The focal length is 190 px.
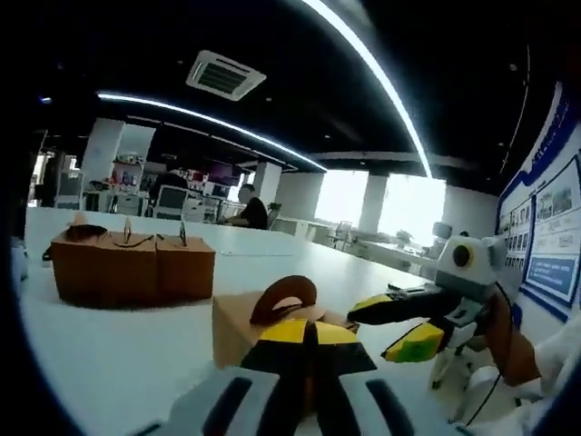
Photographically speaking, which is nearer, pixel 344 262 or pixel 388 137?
pixel 344 262

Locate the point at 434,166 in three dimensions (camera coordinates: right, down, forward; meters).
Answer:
(2.950, -1.525, 3.449)

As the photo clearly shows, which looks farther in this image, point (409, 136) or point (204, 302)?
point (409, 136)

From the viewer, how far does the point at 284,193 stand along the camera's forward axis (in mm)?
6027

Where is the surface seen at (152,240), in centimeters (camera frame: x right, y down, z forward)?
(-23.9, 1.0, 23.0)

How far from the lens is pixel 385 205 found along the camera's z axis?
172.37 inches

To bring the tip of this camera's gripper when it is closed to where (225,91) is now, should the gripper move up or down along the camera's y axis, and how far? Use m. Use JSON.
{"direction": "up", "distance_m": 2.054}

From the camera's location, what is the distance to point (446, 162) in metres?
2.864

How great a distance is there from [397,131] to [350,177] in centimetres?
223.9

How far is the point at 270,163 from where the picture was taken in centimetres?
548.7

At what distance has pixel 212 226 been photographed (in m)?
1.005

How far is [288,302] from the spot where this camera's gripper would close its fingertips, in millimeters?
39

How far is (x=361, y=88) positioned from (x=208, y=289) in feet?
9.209

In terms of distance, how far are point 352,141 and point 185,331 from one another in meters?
4.233

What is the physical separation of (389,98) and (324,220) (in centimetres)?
367.9

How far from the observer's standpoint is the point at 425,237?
12.303ft

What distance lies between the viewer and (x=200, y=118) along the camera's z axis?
327.7cm

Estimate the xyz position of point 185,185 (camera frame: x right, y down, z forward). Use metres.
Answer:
(-1.698, -0.679, 2.277)

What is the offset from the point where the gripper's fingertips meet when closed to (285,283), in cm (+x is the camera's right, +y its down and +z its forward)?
(-1.3, -1.1, 2.1)

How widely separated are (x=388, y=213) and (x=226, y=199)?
3623mm

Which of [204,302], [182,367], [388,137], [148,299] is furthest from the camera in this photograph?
[388,137]

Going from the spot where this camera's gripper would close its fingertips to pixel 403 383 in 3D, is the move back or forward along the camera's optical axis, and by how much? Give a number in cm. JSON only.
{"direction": "forward", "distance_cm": 3.0}

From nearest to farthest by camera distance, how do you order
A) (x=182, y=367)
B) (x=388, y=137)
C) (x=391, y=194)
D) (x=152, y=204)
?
(x=182, y=367), (x=152, y=204), (x=388, y=137), (x=391, y=194)

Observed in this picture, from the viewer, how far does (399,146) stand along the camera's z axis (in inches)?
129.79

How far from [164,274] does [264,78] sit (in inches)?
96.82

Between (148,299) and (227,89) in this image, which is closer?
(148,299)

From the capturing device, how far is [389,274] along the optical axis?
0.732 metres
